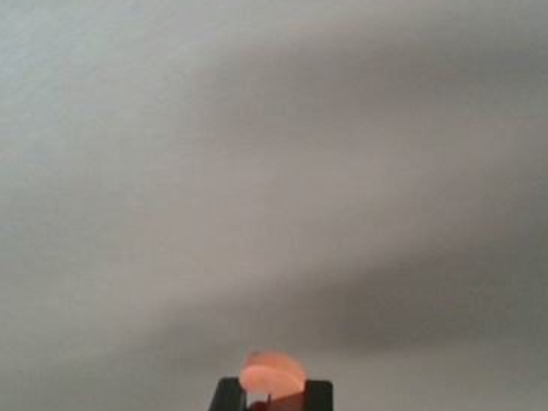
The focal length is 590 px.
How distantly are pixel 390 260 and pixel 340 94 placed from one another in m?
0.061

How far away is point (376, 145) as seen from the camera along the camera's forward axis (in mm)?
194

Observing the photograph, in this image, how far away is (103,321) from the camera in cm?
21.6

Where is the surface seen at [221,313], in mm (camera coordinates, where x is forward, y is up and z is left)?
(213, -39, 19)

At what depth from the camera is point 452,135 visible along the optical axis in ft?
0.628

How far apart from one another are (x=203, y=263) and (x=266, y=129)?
53 mm

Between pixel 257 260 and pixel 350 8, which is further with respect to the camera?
pixel 257 260

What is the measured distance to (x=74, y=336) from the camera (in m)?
0.218

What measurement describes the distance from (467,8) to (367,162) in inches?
2.29

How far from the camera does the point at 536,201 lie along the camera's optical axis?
0.196 m

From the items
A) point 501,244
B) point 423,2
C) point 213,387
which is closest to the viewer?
point 423,2

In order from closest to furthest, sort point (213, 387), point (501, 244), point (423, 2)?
point (423, 2), point (501, 244), point (213, 387)

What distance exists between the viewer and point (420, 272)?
205 millimetres

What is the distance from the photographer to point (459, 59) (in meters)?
0.185

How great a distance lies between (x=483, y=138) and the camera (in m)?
0.191

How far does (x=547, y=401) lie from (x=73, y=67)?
209mm

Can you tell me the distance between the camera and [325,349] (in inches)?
8.47

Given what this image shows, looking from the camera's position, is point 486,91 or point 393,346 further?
point 393,346

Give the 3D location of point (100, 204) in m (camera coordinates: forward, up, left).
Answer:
(0.204, 0.000, 0.059)

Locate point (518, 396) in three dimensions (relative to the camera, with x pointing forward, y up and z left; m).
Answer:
(0.217, -0.073, -0.094)

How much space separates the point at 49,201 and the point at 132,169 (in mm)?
31

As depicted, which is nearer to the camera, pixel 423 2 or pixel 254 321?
pixel 423 2

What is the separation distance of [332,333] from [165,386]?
66mm
